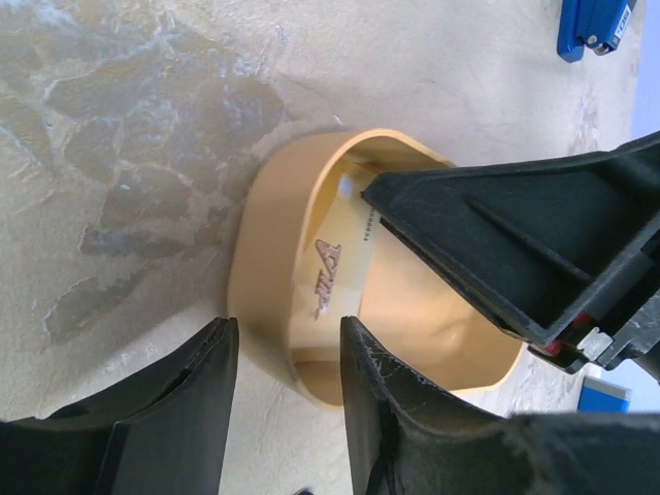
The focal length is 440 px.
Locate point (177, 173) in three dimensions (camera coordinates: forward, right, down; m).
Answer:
(0.149, -0.052, -0.025)

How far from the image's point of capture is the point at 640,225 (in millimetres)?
137

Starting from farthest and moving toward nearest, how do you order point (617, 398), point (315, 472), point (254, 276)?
point (617, 398) > point (315, 472) > point (254, 276)

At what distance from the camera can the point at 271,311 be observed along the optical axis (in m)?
0.143

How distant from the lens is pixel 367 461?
0.083 m

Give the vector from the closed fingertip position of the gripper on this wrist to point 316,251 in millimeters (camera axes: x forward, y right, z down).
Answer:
(35, 8, -25)

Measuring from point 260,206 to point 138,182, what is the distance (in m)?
0.040

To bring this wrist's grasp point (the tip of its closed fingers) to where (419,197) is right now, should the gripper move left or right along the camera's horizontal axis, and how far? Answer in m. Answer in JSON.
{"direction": "right", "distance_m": 0.046}

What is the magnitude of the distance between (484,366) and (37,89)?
9.72 inches

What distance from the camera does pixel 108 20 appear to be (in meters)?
0.127

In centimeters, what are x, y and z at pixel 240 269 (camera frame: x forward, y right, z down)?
(15.7, -3.2, 0.8)

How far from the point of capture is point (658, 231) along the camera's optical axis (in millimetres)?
134

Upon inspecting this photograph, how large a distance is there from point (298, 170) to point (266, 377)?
0.094m

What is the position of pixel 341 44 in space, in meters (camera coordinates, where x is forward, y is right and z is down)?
(0.192, 0.005, -0.087)

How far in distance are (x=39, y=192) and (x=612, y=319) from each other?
175mm

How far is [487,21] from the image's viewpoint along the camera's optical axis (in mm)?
268

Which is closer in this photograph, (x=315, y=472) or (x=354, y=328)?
(x=354, y=328)

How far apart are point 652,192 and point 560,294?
0.041 metres

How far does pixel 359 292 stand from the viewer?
0.676ft

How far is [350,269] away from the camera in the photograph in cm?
19.9

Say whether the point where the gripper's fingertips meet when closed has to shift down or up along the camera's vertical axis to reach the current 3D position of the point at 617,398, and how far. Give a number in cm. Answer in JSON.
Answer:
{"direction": "down", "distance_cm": 13.6}

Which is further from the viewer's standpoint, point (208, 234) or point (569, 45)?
point (569, 45)

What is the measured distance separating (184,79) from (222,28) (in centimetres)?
2.4

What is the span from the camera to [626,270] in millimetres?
137

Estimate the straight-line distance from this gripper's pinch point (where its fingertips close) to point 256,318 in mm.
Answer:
12

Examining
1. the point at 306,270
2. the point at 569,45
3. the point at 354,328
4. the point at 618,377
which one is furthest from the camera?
the point at 618,377

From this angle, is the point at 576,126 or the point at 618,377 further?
the point at 618,377
